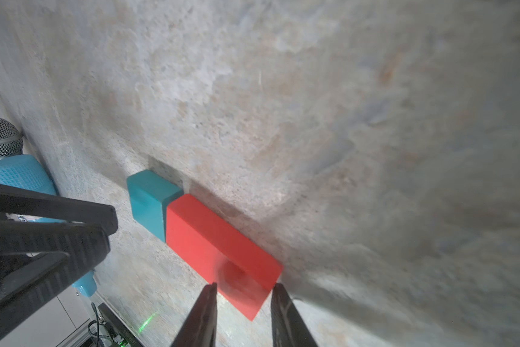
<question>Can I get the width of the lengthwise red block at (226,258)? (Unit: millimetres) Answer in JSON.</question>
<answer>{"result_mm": 29}</answer>
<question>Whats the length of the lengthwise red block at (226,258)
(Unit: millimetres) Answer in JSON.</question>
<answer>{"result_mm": 60}</answer>
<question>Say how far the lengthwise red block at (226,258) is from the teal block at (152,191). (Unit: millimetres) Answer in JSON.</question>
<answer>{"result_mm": 52}</answer>
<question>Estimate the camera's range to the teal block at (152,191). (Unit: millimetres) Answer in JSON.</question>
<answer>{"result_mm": 108}</answer>
